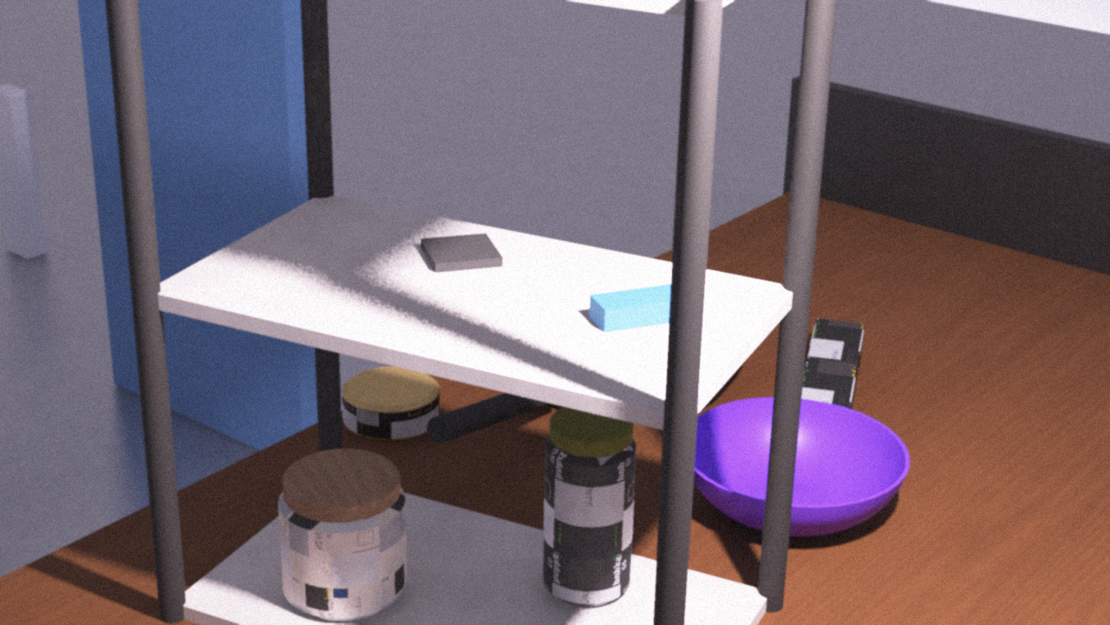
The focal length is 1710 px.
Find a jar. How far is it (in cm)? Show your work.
Position in the image: (342, 534)
Edge pixels: (280, 536), (405, 533)
Apparent size = √((405 - 280)² + (536 - 533)²) = 125 px
True size ≈ 8.7 cm
Depth = focal length × true size / apparent size = 1710 × 8.7 / 125 = 119.0 cm
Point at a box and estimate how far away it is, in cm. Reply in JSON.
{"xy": [833, 362], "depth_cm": 154.9}
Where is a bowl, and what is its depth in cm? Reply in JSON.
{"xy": [824, 466], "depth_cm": 142.1}
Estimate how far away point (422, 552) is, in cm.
128.8
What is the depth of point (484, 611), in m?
1.219
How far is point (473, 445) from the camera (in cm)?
146.7
